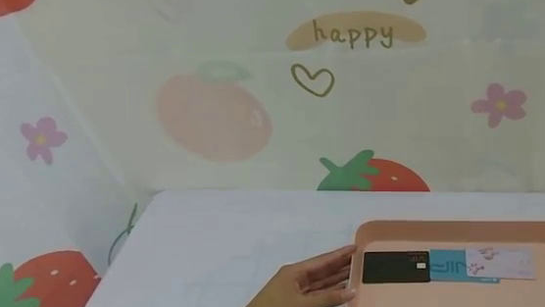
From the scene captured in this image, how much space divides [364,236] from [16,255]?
0.422 m

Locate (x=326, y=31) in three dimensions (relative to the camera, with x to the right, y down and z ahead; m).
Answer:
(0.063, -0.156, 0.583)

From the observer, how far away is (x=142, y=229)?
777 millimetres

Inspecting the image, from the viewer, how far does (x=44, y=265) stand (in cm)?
71.3

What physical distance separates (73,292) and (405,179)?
1.598 feet

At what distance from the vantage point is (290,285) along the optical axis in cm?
57.5

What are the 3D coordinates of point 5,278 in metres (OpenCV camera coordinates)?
(-0.306, 0.164, 0.674)

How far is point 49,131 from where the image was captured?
2.433 ft

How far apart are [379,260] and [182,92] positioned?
1.179 ft

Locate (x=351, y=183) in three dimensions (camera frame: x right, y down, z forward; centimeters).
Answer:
(11.8, 5.0, 74.7)

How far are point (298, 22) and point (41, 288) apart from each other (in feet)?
1.615

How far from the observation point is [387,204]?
0.730 m

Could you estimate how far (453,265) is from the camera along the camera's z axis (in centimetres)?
60.9

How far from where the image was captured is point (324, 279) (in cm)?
60.8

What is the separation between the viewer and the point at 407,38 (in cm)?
56.4

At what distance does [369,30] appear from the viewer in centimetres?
56.5
